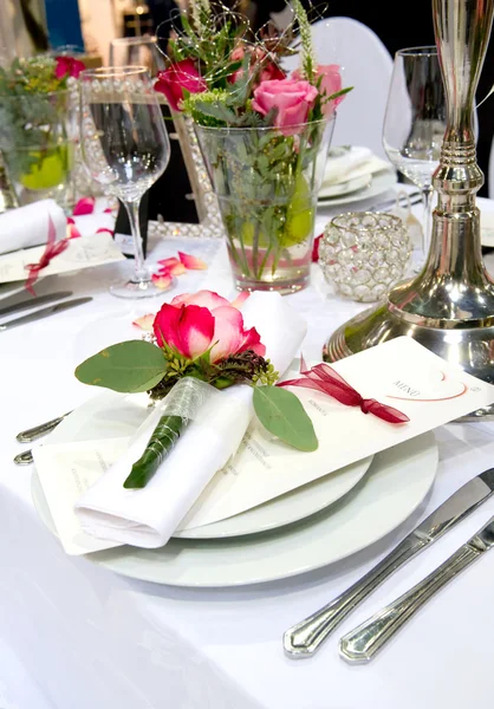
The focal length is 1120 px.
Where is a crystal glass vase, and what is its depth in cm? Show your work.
Location: (268, 197)
Endpoints: (266, 129), (271, 290)
Size in pixels = √((271 - 266)² + (290 - 129)²) = 161 px
True size ≈ 15.7 cm
Distance from the camera = focal length · true size / size in pixels = 1120 · 15.7 / 161 = 109.2 cm
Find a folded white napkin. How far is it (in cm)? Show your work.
Location: (193, 446)
Endpoints: (110, 540), (297, 313)
Size in pixels = √((297 - 110)² + (540 - 313)²) = 294 px
True size ≈ 18.6 cm
Distance from the camera = focal length · true size / size in pixels = 1120 · 18.6 / 294 = 70.9 cm
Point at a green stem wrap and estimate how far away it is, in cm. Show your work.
Location: (169, 428)
Endpoints: (131, 488), (199, 379)
Size in pixels = √((199 - 131)² + (488 - 379)²) = 128 px
True size ≈ 8.4 cm
Distance from the camera = focal length · true size / size in pixels = 1120 · 8.4 / 128 = 73.5 cm
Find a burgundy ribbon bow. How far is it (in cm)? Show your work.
Location: (342, 391)
Endpoints: (300, 372), (409, 420)
Size in pixels = √((409 - 300)² + (420 - 372)²) = 119 px
True size ≈ 8.5 cm
Distance from the camera = focal length · true size / size in pixels = 1120 · 8.5 / 119 = 80.0 cm
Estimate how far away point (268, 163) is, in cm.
106.1
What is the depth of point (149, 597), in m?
0.709
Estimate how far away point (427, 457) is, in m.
0.766
